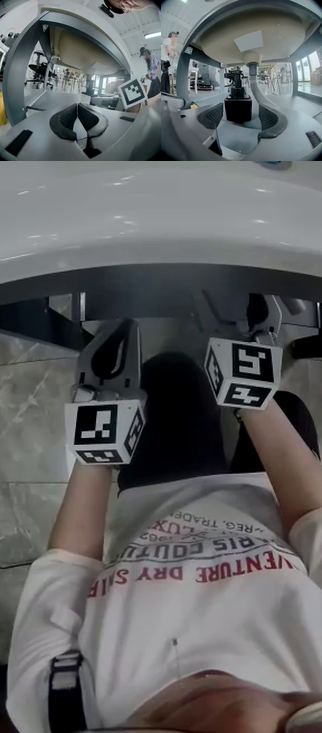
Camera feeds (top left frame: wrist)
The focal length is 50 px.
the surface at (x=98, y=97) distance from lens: 16.7 centimetres
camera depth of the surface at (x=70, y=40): 14.2 centimetres
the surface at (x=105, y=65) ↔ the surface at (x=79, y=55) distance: 16.1 centimetres
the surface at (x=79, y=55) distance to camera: 20.9 centimetres
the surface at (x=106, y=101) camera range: 14.0 centimetres
